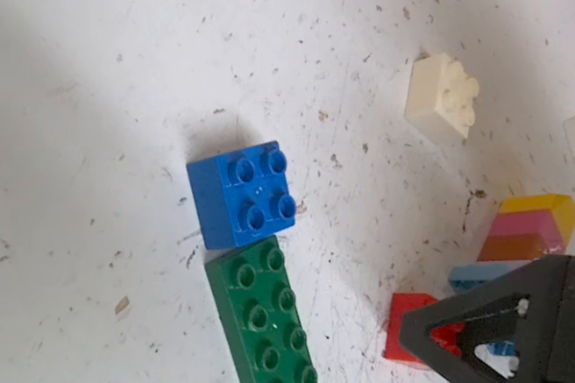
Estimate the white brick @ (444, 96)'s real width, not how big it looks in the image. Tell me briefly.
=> The width across the white brick @ (444, 96) works out to 35 mm.
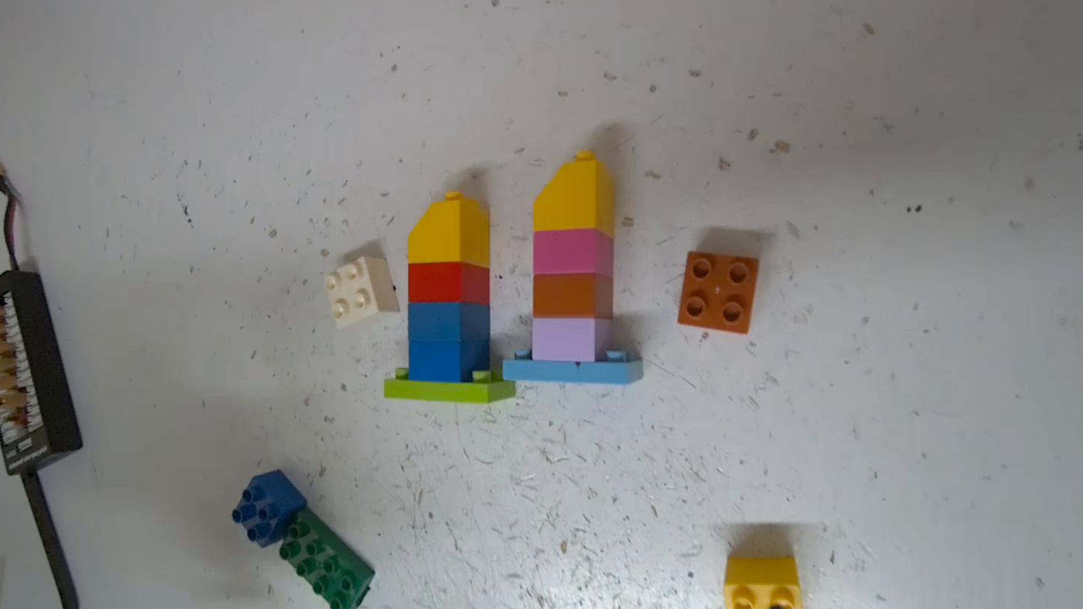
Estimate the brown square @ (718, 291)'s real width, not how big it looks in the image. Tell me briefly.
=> The width across the brown square @ (718, 291) works out to 32 mm.
